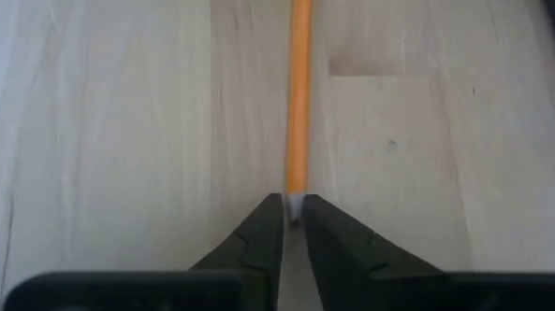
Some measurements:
What's the distance between the point at 116,215 and the point at 187,93?
A. 3 cm B. 4 cm
-> B. 4 cm
Is the point at 116,215 located more distant from the camera compared to the point at 444,142?
A. No B. Yes
-> A. No
Taking 7 cm as the threshold, is the point at 232,100 beyond it from the camera?
A. Yes B. No
-> A. Yes
Is the point at 475,65 more than 6 cm from where the picture was taken?
A. Yes B. No
-> A. Yes
please estimate depth for the point at 299,129
A. 5 cm B. 11 cm C. 21 cm
-> B. 11 cm
